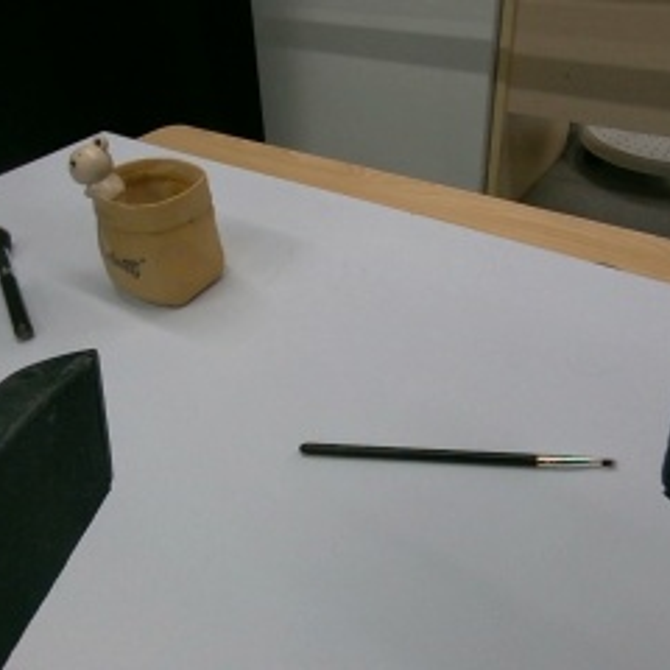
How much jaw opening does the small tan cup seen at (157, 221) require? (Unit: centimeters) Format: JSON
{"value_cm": 7.4}
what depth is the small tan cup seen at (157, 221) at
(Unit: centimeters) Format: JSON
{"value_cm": 37.0}
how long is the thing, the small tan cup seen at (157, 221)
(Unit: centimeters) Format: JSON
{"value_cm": 10.4}
